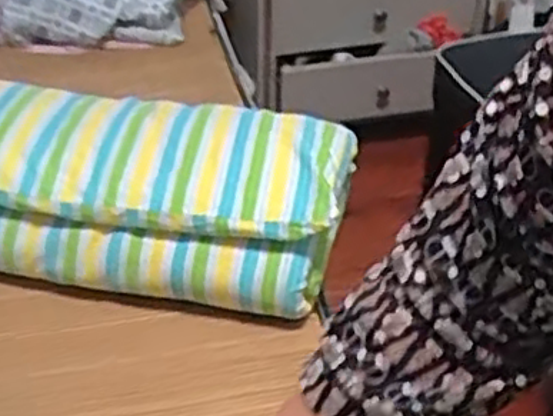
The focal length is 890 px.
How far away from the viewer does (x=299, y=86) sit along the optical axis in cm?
164.6

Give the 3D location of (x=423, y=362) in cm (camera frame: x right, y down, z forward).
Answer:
(7.2, 7.6, 43.7)

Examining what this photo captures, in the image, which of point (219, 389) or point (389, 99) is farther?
point (389, 99)

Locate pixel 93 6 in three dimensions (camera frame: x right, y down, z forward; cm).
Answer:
(-27.3, -29.9, 132.8)

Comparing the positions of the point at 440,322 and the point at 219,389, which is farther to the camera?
the point at 219,389

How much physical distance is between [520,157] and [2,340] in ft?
2.13

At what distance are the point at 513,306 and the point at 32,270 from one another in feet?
2.11

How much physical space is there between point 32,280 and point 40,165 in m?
0.13

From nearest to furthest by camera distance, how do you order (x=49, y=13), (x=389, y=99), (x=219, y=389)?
(x=219, y=389) → (x=49, y=13) → (x=389, y=99)

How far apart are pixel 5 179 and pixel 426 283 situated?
1.914 ft

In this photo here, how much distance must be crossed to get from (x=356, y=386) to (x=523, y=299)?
9.7cm

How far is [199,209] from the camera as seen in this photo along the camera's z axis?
2.823 feet

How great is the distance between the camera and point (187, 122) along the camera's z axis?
95.3 cm

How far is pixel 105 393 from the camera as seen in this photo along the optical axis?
835 millimetres

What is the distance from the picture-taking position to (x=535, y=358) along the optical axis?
0.42 meters

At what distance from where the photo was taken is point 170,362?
87.2cm

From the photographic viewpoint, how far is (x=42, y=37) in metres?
1.35

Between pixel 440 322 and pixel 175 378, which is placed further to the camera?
pixel 175 378

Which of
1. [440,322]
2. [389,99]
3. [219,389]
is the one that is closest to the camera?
[440,322]

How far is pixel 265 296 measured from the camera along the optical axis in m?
0.89

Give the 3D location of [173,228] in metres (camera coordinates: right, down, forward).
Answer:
(-0.101, 0.020, 0.870)

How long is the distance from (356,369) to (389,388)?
1.9 centimetres

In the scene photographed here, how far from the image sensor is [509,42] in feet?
4.40
